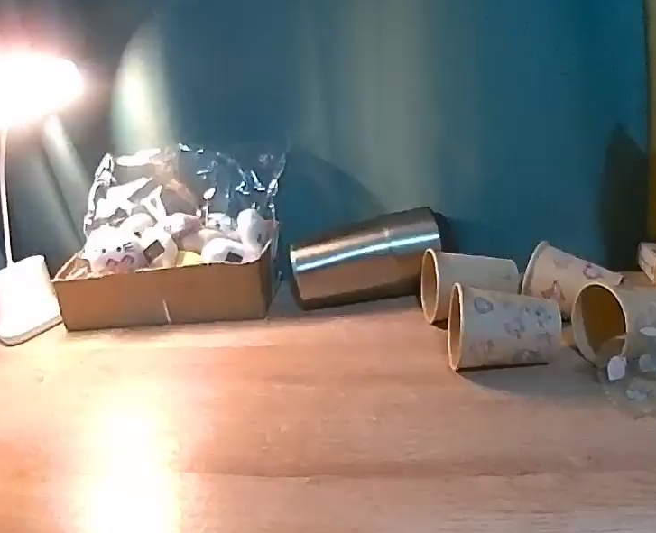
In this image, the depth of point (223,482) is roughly 34.4 cm.
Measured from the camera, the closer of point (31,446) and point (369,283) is point (31,446).
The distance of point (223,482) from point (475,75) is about 47.1 cm.
